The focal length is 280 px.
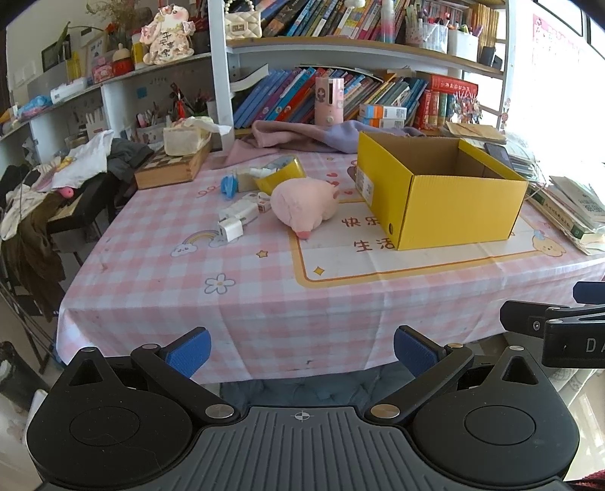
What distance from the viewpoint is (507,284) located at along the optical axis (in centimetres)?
35.5

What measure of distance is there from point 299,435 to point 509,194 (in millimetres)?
459

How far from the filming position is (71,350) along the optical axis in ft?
1.082

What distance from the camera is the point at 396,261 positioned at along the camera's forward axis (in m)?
0.374

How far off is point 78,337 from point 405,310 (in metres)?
0.499

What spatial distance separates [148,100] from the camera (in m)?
0.844

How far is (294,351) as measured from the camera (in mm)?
390

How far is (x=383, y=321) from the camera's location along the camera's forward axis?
361 millimetres

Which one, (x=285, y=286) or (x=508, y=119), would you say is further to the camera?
(x=508, y=119)

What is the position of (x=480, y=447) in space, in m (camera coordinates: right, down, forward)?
(0.037, 0.040, 0.041)

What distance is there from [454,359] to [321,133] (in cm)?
69.3

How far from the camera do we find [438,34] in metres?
0.565

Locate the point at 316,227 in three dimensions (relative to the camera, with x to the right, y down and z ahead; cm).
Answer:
(1.9, -5.1, 43.6)

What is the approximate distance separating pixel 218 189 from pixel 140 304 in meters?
0.316

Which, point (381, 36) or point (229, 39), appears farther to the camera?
point (381, 36)

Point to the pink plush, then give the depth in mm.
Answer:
(304, 204), 386 mm

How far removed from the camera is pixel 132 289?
1.101 ft

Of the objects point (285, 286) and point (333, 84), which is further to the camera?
point (333, 84)
